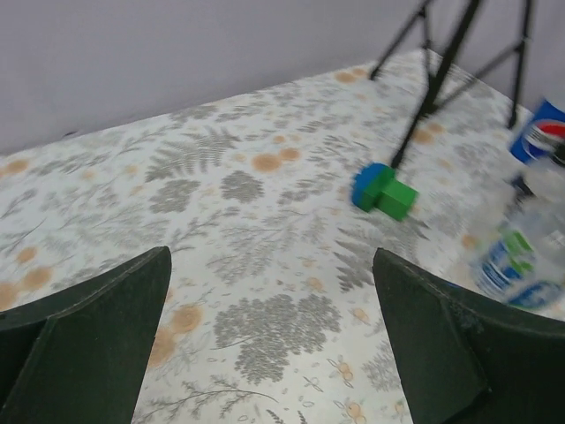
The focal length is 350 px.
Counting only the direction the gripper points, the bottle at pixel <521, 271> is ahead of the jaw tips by 49 mm.
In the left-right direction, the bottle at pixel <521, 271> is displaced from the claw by 183 mm to the right.
